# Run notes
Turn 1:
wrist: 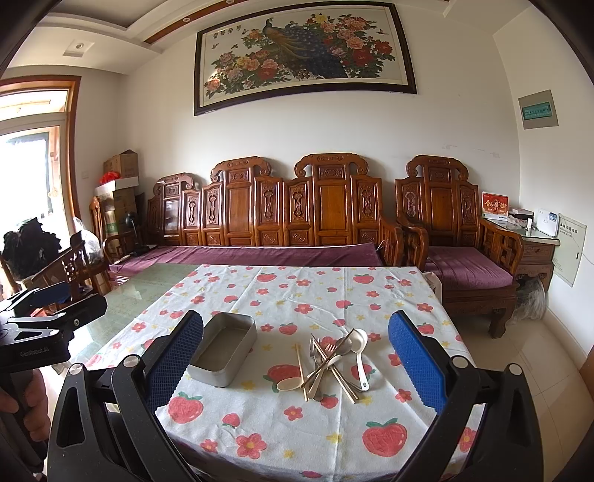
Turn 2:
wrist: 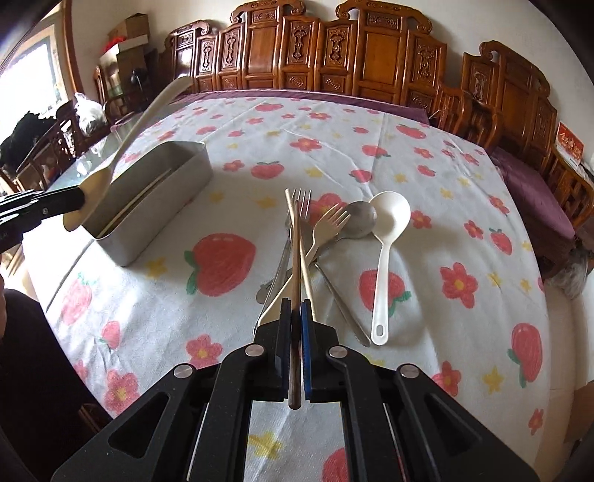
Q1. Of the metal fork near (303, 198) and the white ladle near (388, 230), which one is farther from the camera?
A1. The metal fork

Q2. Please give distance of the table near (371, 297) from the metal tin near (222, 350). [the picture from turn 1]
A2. 49.0 centimetres

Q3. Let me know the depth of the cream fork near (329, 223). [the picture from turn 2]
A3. 23.9 centimetres

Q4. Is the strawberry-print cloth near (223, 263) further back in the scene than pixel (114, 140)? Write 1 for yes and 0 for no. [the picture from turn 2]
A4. 0

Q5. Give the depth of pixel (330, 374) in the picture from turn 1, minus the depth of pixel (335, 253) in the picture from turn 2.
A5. 20.0 centimetres

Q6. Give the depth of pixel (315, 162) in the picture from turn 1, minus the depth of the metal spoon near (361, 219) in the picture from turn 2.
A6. 129.1 centimetres

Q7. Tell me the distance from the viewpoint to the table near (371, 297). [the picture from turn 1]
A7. 71.9 centimetres

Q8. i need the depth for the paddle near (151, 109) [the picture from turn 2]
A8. 11.9 centimetres

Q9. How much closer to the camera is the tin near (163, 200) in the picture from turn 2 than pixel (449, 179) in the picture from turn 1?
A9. 108.4 centimetres

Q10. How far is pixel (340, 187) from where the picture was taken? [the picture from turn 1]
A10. 152.9 centimetres

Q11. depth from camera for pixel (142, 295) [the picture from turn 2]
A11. 20.4 centimetres

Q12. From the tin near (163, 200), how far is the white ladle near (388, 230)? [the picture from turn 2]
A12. 27.3 centimetres

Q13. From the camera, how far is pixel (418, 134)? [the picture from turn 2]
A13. 44.6 centimetres

